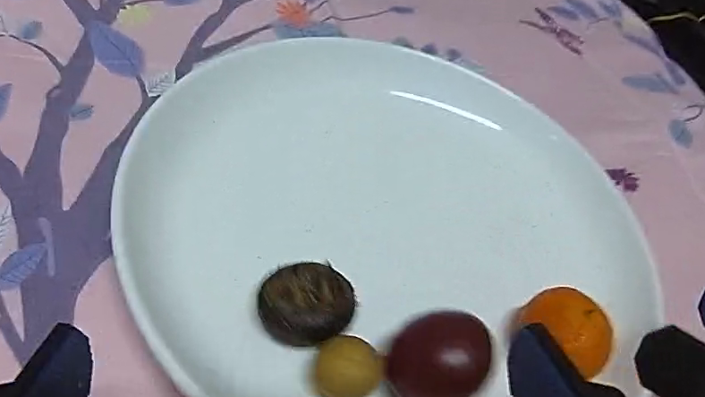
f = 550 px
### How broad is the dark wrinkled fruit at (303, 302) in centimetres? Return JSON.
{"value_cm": 3.6}

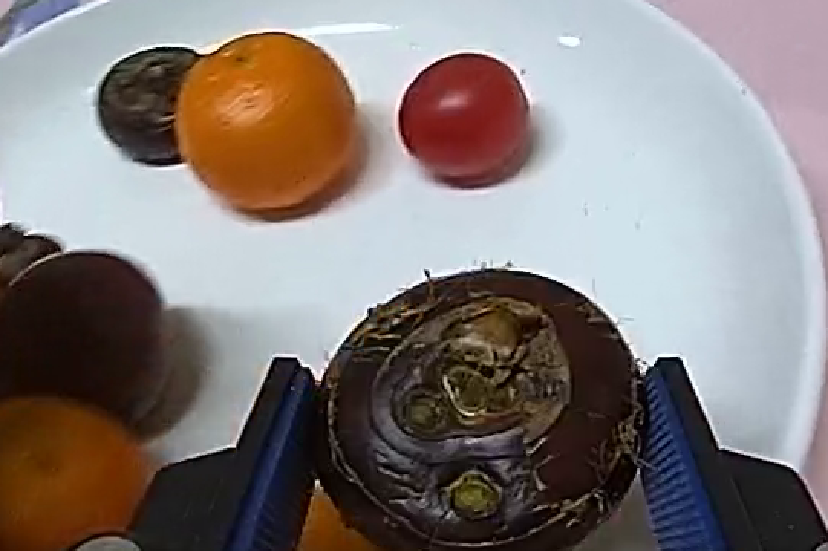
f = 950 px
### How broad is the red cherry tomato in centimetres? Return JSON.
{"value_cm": 3.1}

